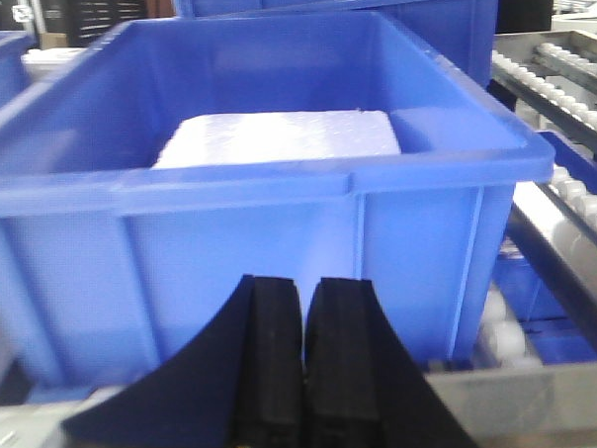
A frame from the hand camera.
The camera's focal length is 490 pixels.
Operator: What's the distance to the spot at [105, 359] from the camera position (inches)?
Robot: The spot at [105, 359] is at a depth of 13.5 inches.
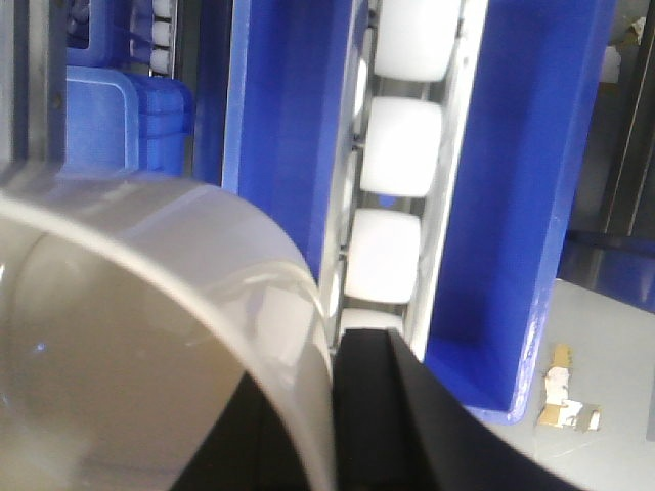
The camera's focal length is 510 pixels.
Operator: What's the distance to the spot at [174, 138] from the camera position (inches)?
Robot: The spot at [174, 138] is at a depth of 24.2 inches.
